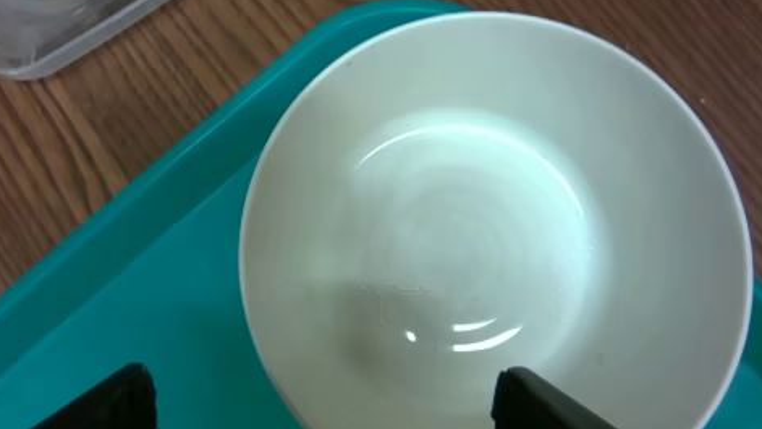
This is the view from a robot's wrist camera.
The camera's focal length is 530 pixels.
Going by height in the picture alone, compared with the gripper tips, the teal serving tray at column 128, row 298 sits higher.
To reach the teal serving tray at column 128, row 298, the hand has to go left.
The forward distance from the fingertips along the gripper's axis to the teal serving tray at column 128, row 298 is 74 millimetres.
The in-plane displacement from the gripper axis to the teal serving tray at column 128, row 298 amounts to 66 millimetres to the left and 31 millimetres down.
